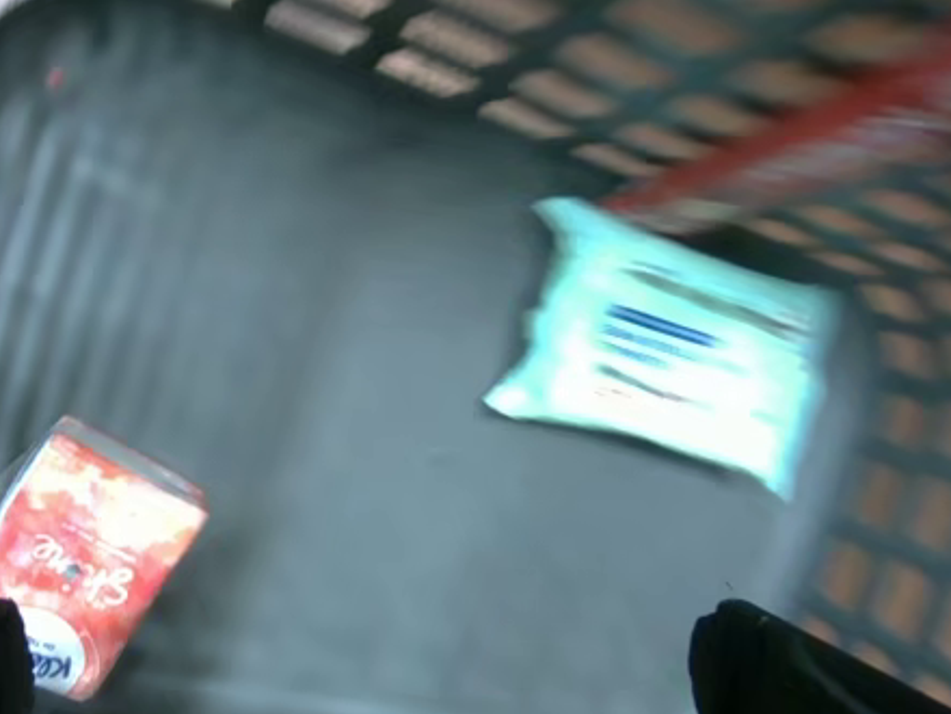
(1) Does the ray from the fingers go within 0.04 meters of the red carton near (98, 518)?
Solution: No
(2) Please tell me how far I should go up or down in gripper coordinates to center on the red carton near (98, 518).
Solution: Down by 0.05 meters
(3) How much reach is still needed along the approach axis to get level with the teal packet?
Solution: 0.15 meters
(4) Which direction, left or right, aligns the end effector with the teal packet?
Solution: Right
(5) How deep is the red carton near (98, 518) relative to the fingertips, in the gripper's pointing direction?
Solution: 0.10 meters
